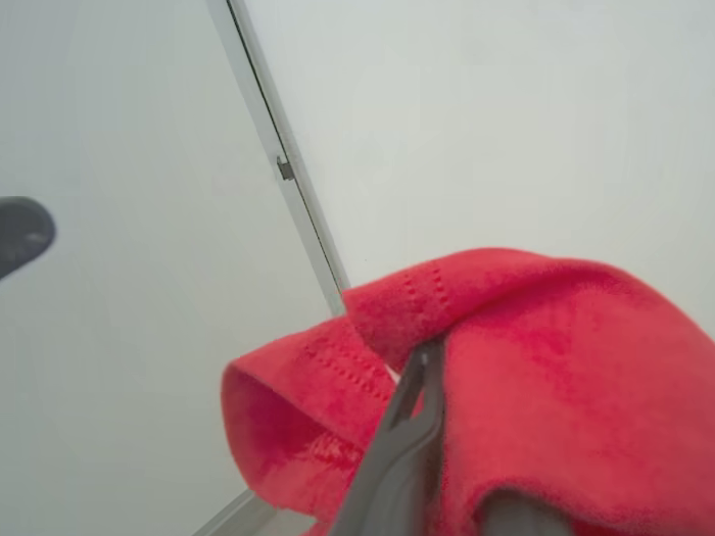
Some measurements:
Is pixel (225, 75) at less than 170 cm from the camera? Return JSON.
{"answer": true}
Which of pixel (539, 184) and pixel (344, 118) is at the front, depth-wise? Return JSON.
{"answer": "pixel (539, 184)"}
Please give distance of pixel (30, 306) from pixel (187, 97). Use cm. Return JSON.
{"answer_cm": 31.0}
Tell me how far it is between pixel (225, 75) and pixel (84, 13). Use cm. Return JSON.
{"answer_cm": 16.3}
